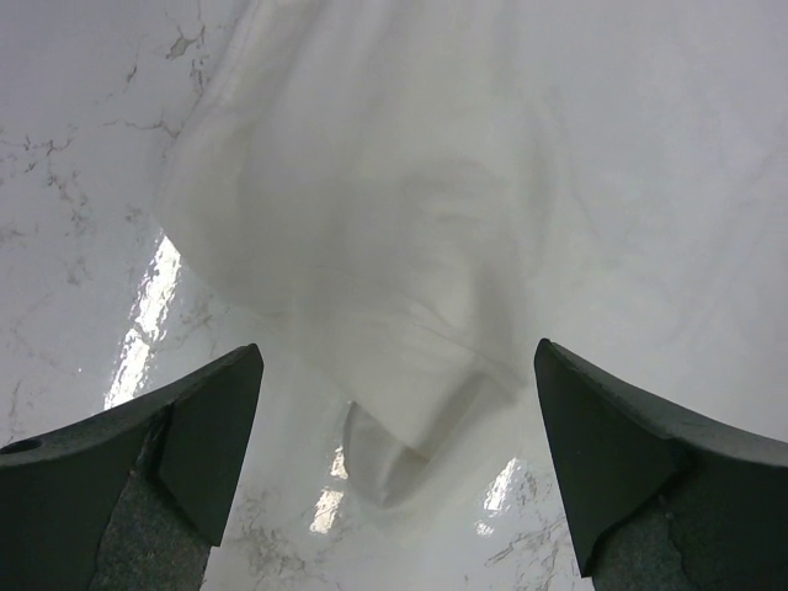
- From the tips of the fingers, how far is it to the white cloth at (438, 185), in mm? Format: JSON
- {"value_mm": 109}
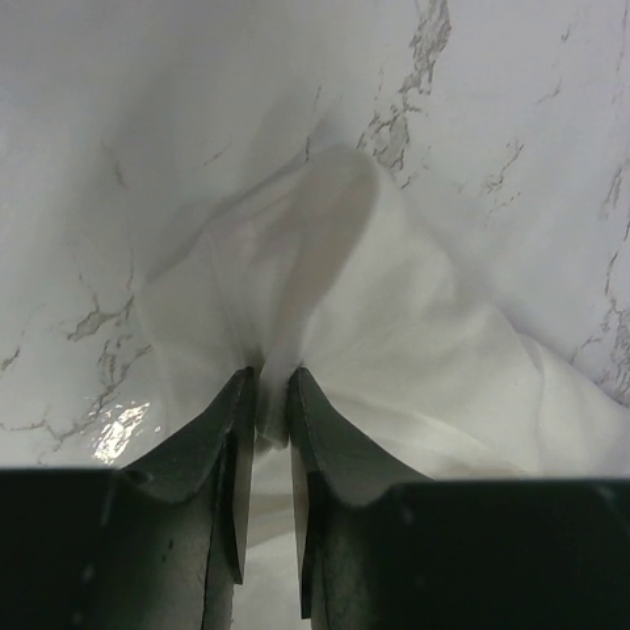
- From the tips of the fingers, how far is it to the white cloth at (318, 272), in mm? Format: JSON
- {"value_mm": 34}
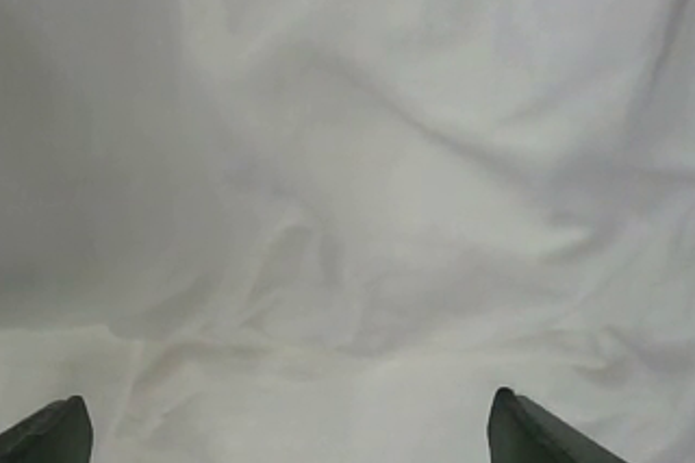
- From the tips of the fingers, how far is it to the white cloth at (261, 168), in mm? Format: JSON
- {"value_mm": 116}
